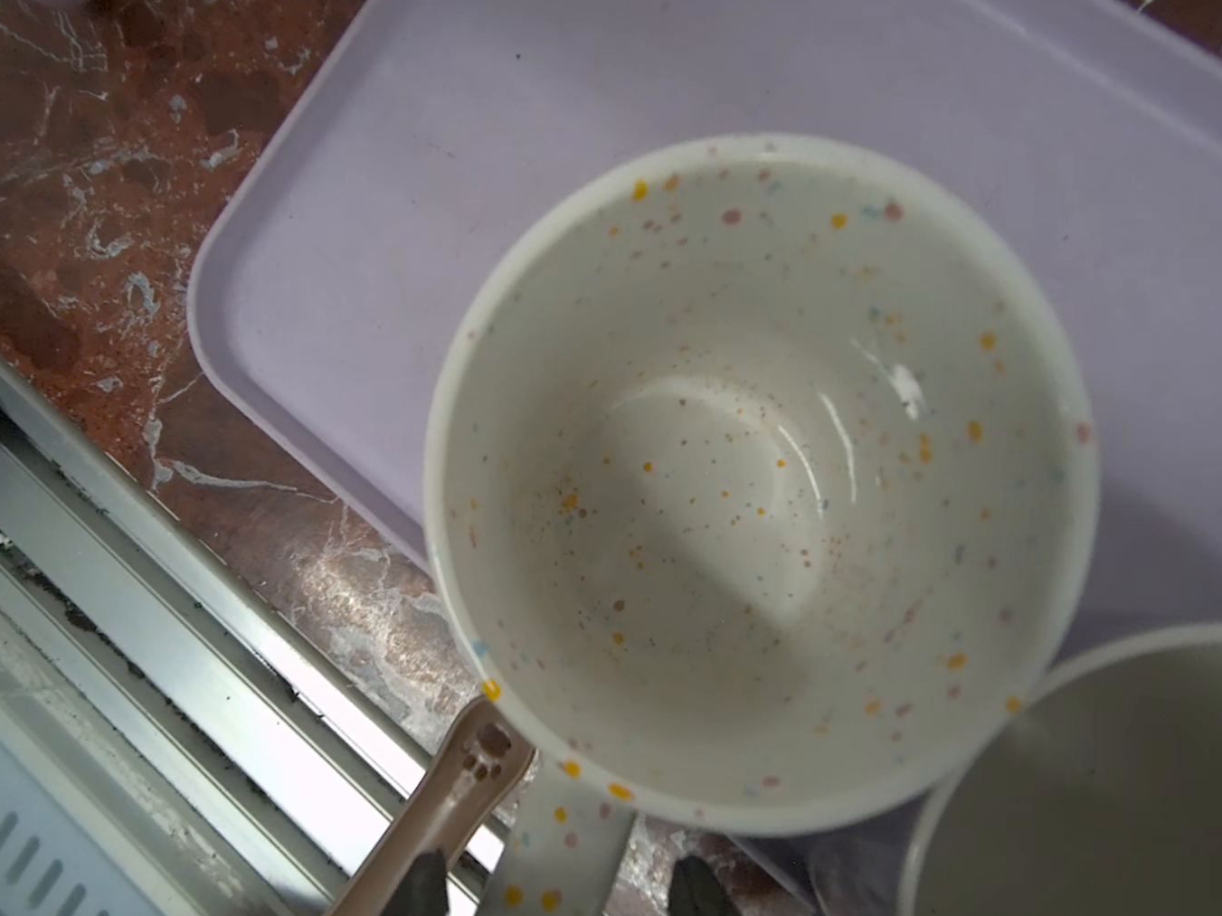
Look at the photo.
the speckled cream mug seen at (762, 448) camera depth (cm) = 16.7
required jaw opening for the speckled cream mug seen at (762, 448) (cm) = 8.7
